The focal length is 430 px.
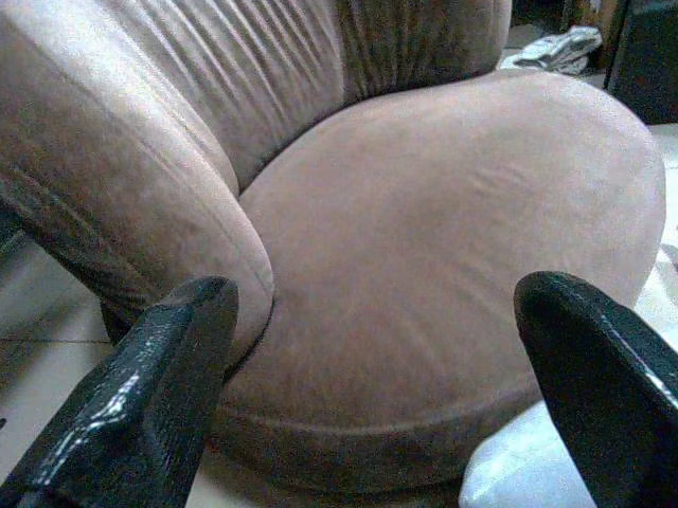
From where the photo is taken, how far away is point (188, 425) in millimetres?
72

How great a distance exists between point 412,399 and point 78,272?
0.26 meters

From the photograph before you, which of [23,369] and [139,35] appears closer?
[139,35]

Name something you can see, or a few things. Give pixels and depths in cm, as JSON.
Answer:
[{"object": "sofa seat", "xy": [445, 243], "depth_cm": 42.2}, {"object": "grey pillow", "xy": [510, 475], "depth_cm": 27.9}]

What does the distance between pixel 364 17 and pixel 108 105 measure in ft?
1.84

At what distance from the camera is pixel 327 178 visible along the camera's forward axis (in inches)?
22.49

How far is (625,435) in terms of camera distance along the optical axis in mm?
67

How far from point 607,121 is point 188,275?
1.820 feet

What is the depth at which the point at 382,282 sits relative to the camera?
1.346 ft

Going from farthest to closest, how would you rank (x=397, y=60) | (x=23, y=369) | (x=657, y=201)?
(x=23, y=369) > (x=397, y=60) > (x=657, y=201)

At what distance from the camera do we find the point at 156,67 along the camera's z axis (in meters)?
0.49

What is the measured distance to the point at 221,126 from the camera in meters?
0.57

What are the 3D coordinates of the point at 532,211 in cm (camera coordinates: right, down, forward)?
(19.1, -4.4, 43.3)

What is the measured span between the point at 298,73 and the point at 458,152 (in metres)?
0.31

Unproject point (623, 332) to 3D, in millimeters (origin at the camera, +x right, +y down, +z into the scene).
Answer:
(45, 12, 69)

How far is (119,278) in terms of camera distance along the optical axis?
285 mm

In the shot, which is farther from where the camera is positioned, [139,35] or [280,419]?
[139,35]

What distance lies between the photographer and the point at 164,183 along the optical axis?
0.985 feet
